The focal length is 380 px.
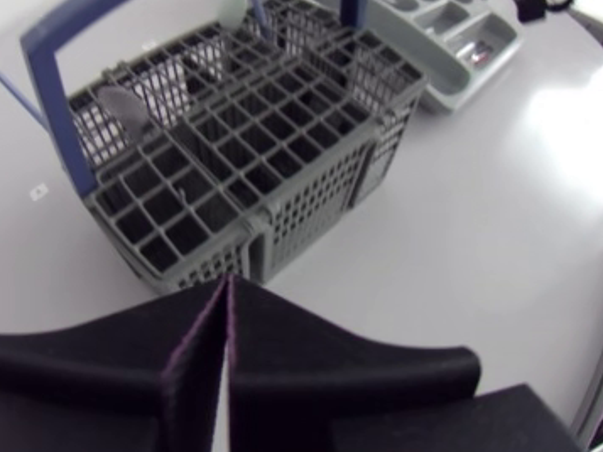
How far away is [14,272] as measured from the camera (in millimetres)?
260

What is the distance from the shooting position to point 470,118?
1.306 ft

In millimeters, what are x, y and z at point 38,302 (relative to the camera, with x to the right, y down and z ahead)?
(-208, 69, 252)

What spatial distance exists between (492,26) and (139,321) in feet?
2.035

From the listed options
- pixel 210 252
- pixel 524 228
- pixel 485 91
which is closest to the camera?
pixel 210 252

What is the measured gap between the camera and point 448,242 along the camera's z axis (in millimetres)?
319

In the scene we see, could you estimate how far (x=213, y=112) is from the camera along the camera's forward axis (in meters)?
0.202

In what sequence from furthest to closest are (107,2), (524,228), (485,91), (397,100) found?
(485,91)
(524,228)
(397,100)
(107,2)

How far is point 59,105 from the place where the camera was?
0.125 metres

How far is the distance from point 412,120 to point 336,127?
200mm

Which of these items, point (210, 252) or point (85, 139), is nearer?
point (210, 252)

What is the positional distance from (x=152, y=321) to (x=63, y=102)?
0.367ft

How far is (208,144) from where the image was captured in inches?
7.46

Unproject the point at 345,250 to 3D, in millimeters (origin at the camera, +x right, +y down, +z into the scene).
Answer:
(35, 20, 306)

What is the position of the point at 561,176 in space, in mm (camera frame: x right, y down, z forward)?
(310, -47, 374)

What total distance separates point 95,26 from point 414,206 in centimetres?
48.2

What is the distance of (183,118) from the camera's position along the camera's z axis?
0.197 m

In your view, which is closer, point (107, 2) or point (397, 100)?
point (107, 2)

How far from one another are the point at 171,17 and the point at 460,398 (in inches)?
21.32

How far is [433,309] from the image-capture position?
289 millimetres

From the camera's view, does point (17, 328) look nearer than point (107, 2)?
No

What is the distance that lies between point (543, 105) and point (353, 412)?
0.542 metres

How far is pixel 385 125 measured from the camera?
0.726 feet
